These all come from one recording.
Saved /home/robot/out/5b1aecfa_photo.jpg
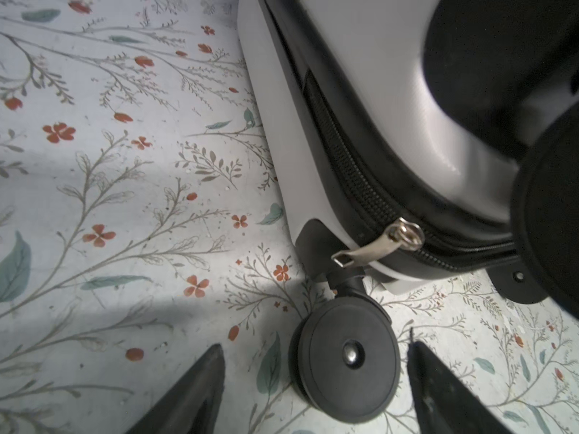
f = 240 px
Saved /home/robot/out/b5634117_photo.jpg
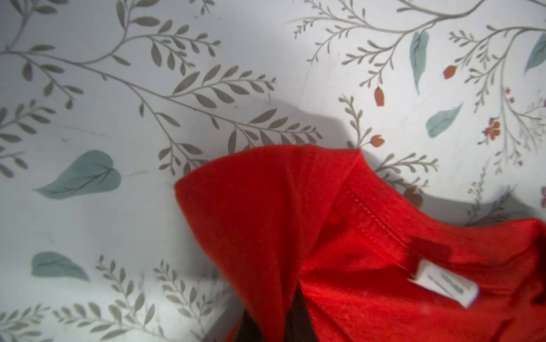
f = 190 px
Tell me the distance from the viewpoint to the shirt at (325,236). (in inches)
4.1 inches
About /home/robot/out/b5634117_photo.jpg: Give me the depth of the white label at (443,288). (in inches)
4.1 inches
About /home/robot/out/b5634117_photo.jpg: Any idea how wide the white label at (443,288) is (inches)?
0.5 inches
